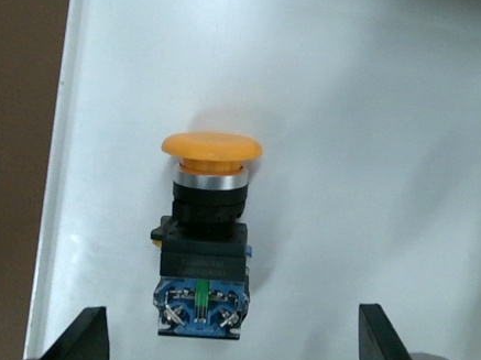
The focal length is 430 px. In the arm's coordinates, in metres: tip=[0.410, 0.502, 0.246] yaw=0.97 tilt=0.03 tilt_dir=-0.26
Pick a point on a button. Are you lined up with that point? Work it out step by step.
Button: pixel (207, 232)
Where the gripper would land: (235, 290)
Offset right in the picture: about -0.012 m
Offset up in the picture: about 0.023 m
Picture right, in the arm's axes = (cos(yaw), sin(yaw)) = (cos(0.97), sin(0.97)) = (0.565, 0.825)
Picture up, in the arm's axes = (-sin(yaw), cos(yaw)) = (-0.825, 0.565)
Move = offset right * picture right + offset up * picture up = -0.012 * (0.565, 0.825) + 0.023 * (-0.825, 0.565) = (-0.026, 0.003) m
Target = tip + move = (0.410, 0.502) + (-0.026, 0.003) = (0.384, 0.505) m
Distance to move = sqrt((-0.026)^2 + 0.003^2) = 0.026 m
Lined up (within 0.02 m)? 0.026 >= 0.02, so no
